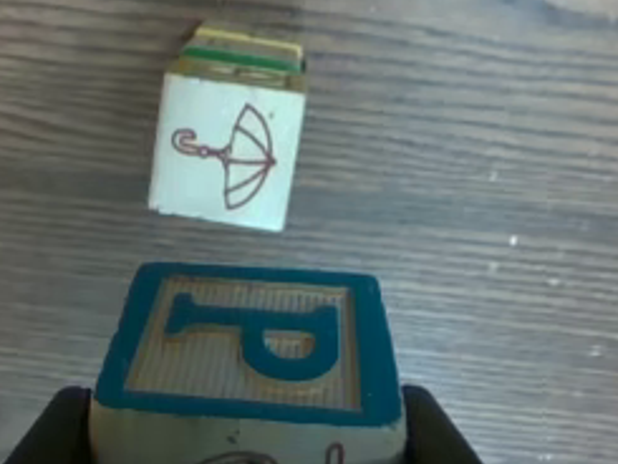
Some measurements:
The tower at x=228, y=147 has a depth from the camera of 6.6 inches.
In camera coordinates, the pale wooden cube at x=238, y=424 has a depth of 3.1 inches.
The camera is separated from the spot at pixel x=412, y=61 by 10.0 inches.
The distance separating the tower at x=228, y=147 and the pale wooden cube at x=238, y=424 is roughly 3.8 inches.
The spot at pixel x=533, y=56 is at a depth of 10.0 inches.
